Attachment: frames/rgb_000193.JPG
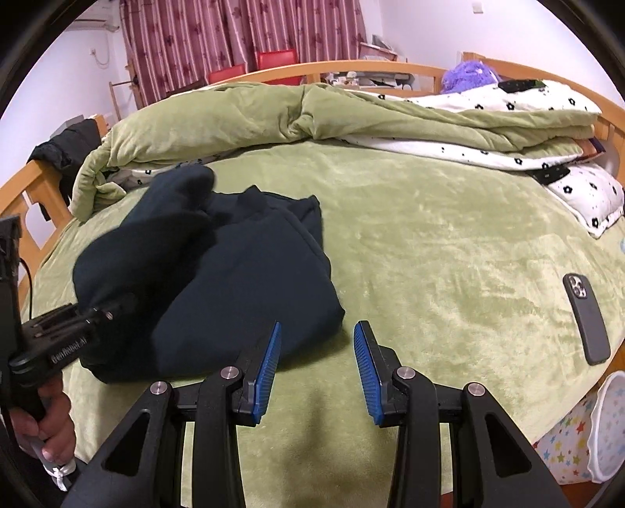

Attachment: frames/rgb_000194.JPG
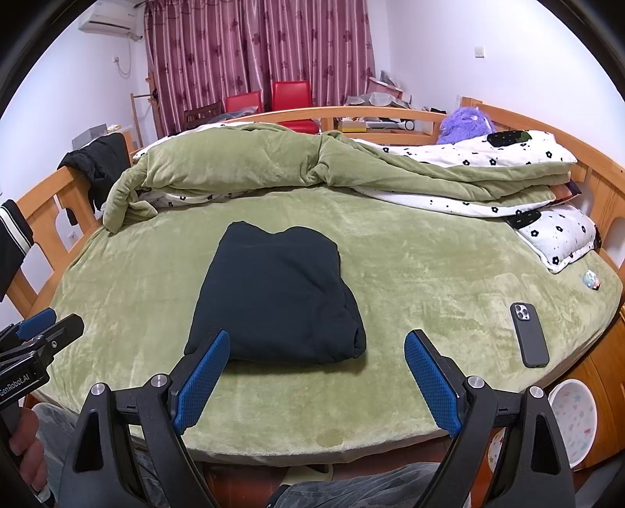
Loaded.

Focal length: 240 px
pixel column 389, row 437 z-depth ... 10.0 inches.
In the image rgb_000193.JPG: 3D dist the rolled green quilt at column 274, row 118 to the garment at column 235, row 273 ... 21.9 inches.
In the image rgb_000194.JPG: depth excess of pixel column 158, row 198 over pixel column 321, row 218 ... 6.3 inches.
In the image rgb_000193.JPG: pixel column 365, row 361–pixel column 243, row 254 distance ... 7.9 inches.
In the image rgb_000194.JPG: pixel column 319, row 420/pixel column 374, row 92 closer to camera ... Pixel column 319, row 420.
